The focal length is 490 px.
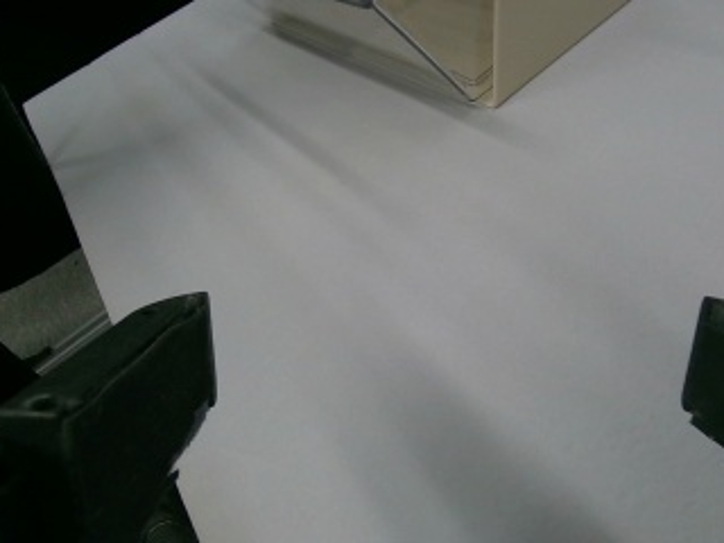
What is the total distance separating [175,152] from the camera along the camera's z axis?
346mm

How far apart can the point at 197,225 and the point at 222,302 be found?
6.6cm

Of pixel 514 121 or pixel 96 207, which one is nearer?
pixel 514 121

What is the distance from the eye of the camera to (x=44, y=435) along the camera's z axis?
56 mm

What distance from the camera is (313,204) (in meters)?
0.26

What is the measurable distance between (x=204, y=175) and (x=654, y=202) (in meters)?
0.25

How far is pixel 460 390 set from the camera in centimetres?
16.9

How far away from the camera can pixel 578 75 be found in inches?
9.59

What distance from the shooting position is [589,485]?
13.7cm

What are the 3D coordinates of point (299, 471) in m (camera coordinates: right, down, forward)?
(-0.022, 0.070, 0.174)

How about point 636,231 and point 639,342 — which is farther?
point 636,231

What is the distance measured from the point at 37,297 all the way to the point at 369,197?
5.634 ft

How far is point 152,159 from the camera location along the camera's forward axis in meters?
0.35

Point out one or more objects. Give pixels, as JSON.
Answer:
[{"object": "box", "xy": [485, 44]}]

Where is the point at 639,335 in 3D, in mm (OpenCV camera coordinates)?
(92, 21, 157)

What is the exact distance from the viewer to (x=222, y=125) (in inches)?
13.53

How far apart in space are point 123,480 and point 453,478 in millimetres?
113

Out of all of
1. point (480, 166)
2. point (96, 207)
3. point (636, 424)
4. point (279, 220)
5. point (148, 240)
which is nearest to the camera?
point (636, 424)
